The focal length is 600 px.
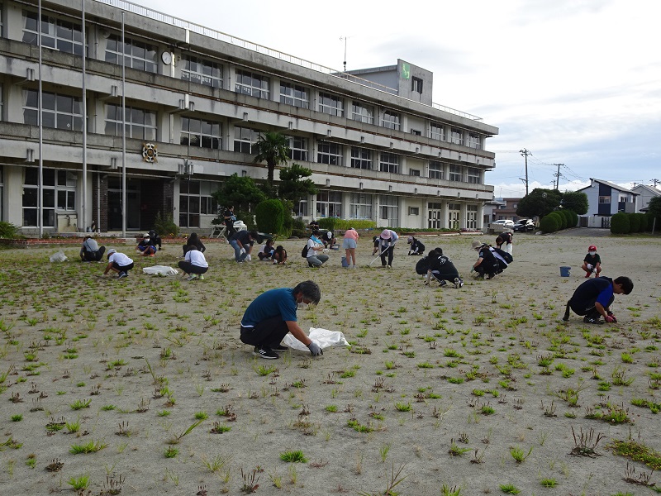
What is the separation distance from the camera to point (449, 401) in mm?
6164

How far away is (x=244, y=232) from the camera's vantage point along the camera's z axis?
2166cm

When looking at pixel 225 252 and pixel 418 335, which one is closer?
pixel 418 335

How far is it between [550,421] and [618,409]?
0.78 metres

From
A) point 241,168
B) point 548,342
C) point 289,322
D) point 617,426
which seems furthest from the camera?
point 241,168

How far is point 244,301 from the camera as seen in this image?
12789 millimetres

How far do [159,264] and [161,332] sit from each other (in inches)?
412

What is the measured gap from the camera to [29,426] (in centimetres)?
532

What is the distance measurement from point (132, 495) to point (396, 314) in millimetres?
7865

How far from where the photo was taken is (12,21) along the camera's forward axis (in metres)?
31.8

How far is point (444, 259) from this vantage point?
53.7 feet

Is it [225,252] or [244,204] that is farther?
[244,204]

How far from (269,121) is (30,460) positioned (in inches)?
1693

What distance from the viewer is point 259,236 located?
24531 mm

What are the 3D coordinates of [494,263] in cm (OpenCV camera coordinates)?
(488, 46, 1775)

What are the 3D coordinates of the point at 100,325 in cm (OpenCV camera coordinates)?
(-387, 130, 1003)

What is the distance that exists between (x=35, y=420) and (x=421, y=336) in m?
5.72

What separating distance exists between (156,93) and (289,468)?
36.4 metres

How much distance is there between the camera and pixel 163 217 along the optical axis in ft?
128

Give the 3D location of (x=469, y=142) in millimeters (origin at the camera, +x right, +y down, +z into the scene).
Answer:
(18285, -13836, 78312)

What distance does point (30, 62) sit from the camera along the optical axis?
31.0 m

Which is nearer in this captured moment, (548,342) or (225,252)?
(548,342)

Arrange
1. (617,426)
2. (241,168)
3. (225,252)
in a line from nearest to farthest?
(617,426), (225,252), (241,168)
